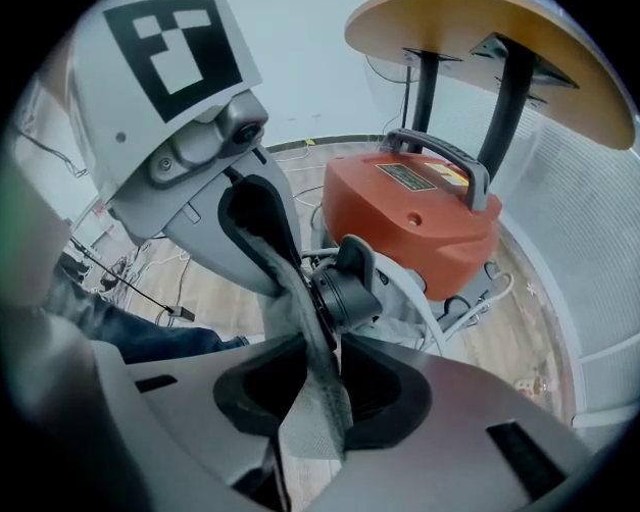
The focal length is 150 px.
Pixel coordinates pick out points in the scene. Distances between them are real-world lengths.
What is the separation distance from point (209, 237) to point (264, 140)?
1.913 meters

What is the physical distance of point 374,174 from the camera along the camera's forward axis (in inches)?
5.34

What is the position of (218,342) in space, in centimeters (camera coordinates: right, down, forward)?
(-27.2, 22.9, 33.7)

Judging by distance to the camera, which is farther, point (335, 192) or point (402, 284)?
point (335, 192)

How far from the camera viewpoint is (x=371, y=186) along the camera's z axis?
0.123 metres

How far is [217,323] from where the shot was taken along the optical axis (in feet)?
1.600

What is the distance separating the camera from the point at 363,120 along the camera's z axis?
1343 millimetres

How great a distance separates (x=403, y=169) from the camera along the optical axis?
147mm

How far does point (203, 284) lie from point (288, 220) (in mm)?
696

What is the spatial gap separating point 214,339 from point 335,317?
0.403 m

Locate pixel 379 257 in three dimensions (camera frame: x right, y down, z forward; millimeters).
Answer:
(46, 1, 115)

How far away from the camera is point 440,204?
110 millimetres

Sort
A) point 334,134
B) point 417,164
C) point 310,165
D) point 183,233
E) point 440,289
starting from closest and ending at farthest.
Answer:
1. point 183,233
2. point 440,289
3. point 417,164
4. point 310,165
5. point 334,134

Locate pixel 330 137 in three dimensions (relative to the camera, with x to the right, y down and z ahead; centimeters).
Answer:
(10.6, -132.8, 146.7)

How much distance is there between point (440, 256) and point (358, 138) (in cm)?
197.5

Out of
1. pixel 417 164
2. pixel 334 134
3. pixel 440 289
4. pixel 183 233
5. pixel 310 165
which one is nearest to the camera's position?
pixel 183 233

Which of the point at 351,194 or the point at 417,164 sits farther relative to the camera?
the point at 417,164

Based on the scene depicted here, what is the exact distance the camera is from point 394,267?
0.112 metres

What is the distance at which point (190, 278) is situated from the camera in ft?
2.034

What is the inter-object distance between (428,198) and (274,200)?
13.3 centimetres

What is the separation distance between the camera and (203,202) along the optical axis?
2.82 inches

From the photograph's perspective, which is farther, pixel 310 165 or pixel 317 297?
pixel 310 165

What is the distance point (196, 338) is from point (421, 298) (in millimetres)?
451
